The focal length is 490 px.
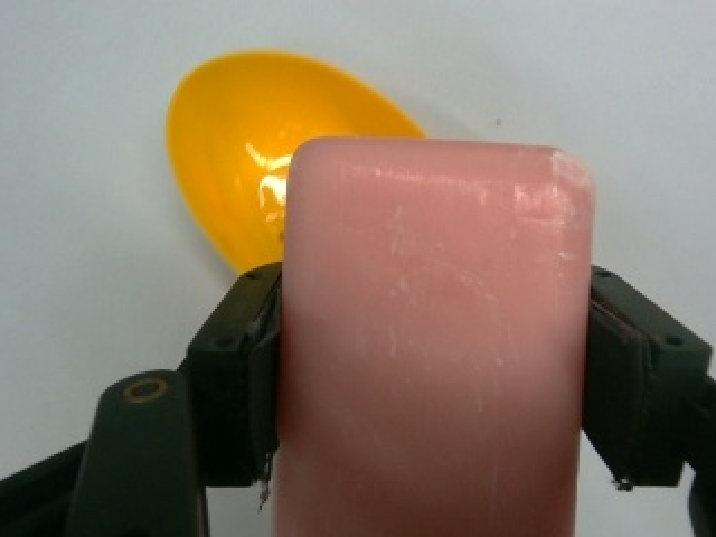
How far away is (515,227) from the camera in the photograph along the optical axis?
63mm

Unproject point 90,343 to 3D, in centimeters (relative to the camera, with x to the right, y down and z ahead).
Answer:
(-10.7, 3.0, 19.9)

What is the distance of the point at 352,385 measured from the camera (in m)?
0.07

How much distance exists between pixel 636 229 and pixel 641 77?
7.2 cm

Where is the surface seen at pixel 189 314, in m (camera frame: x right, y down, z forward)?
(-0.068, 0.019, 0.199)

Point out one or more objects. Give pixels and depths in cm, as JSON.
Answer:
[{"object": "pink block", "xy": [435, 336], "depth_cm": 6.4}]

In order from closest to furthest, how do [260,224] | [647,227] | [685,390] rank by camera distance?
1. [685,390]
2. [260,224]
3. [647,227]

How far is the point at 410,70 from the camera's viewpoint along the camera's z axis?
218mm

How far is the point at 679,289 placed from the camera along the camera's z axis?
0.628 ft

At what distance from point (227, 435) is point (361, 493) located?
20mm

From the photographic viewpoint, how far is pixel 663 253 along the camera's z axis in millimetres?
195

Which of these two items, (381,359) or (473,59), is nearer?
(381,359)

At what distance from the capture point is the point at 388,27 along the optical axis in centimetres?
22.3

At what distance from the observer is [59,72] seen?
225 mm

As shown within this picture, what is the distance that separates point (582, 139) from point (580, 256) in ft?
0.55

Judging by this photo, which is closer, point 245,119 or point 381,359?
point 381,359

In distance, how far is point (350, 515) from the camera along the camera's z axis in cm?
6.6

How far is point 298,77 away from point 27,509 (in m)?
0.15
